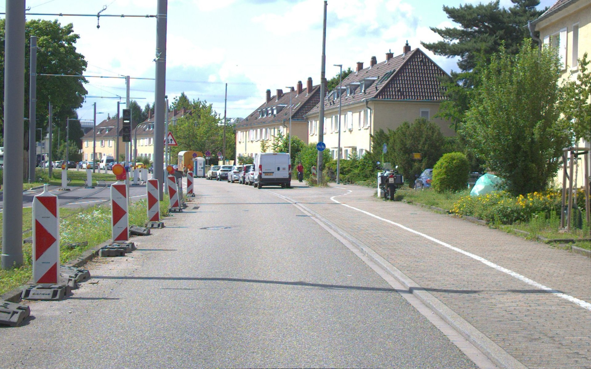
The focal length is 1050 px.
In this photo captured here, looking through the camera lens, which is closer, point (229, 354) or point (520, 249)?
point (229, 354)

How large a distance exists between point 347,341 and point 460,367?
135 cm

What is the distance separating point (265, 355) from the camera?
8.28 metres

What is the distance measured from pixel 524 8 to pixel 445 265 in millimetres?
62665

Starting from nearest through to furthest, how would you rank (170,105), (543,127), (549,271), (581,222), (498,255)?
(549,271) < (498,255) < (581,222) < (543,127) < (170,105)

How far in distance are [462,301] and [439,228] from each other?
12490mm

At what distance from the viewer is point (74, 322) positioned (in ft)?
33.1

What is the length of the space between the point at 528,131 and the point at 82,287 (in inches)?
656

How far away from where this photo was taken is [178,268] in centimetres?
1519

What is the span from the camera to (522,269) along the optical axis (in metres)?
15.1

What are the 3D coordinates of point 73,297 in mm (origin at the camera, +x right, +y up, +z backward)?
(-2518, -1329, -12048)

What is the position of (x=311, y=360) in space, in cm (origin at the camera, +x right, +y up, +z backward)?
(14, -139, -818)

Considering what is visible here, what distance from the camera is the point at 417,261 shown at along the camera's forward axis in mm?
16234

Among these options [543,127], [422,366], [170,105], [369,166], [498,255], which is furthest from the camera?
[369,166]

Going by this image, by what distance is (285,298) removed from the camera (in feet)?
38.9

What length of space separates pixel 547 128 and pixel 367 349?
1833cm

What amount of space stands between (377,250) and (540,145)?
10.2 m

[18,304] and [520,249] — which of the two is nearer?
[18,304]

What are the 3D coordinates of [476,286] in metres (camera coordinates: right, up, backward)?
(2.26, -1.30, -13.01)

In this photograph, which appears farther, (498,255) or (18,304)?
(498,255)

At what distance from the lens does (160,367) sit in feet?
25.7

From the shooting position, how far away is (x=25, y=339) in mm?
9148

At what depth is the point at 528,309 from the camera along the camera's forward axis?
11.0m
